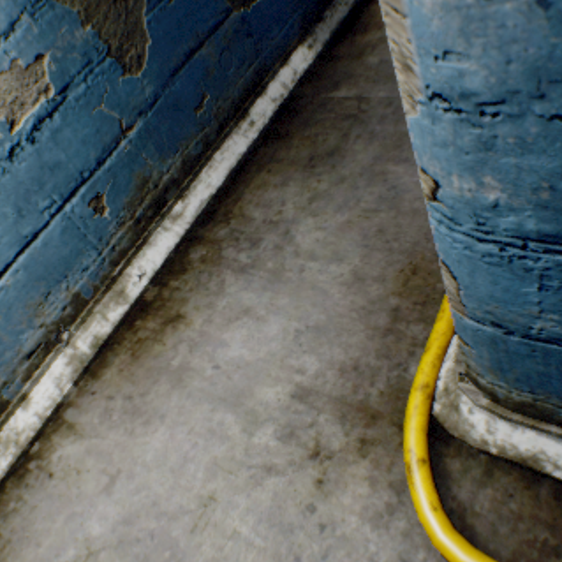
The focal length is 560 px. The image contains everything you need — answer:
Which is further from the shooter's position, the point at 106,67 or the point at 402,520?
the point at 106,67

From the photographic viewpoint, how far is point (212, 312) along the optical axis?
2.62m

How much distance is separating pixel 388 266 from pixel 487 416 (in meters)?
0.83

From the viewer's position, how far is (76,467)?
233cm

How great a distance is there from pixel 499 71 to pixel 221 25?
252 cm

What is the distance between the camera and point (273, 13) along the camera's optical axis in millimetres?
3367

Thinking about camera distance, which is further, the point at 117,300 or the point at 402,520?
the point at 117,300

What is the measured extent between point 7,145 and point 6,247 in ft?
1.37

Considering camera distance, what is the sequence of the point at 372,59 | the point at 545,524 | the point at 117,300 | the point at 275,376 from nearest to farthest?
the point at 545,524 < the point at 275,376 < the point at 117,300 < the point at 372,59

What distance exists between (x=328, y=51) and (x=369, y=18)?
0.38 meters

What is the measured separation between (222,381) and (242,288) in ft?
1.61

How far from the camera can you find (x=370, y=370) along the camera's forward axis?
215 centimetres

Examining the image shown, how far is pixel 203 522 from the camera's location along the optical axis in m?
2.00

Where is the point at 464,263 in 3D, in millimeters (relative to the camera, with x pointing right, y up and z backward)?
(402, 39, -1271)

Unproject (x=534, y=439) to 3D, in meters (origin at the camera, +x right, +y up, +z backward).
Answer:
(0.74, -0.46, -1.69)

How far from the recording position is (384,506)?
1827mm

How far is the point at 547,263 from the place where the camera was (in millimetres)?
1123

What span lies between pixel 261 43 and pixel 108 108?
1.19m

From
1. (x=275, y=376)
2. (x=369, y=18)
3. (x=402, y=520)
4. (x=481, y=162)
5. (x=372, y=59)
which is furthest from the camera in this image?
(x=369, y=18)

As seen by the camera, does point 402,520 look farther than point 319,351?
No

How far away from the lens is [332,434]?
2.04m

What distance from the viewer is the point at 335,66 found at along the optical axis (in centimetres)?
356

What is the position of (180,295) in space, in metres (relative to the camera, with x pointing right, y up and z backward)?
(-0.50, -0.07, -2.76)
